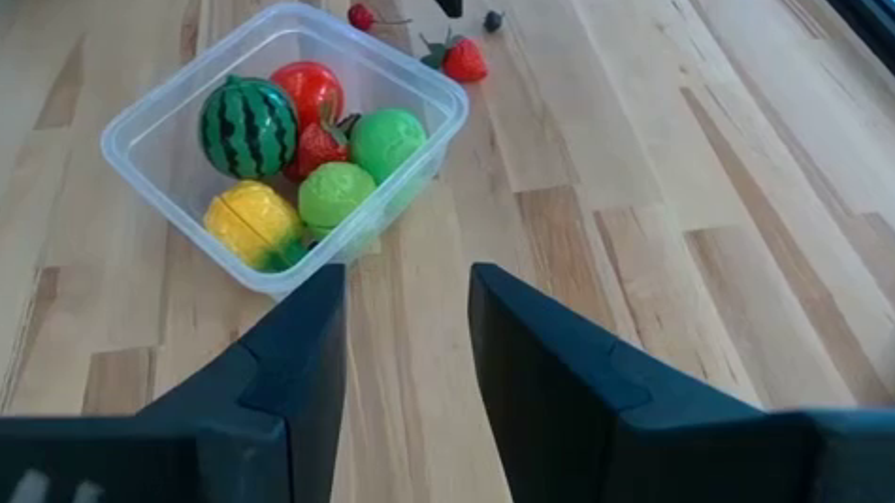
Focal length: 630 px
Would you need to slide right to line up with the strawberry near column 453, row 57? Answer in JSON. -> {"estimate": true}
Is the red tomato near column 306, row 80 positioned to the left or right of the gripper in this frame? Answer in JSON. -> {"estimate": "left"}
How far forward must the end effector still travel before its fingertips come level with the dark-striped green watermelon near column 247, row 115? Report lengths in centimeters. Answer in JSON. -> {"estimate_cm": 26.7}
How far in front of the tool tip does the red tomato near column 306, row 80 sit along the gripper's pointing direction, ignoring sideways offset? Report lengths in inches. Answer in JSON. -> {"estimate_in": 11.8}
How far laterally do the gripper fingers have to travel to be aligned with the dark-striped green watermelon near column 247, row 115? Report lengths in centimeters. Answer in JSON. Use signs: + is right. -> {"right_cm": -7.9}
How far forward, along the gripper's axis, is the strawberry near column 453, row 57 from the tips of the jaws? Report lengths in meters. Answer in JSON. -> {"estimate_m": 0.366}
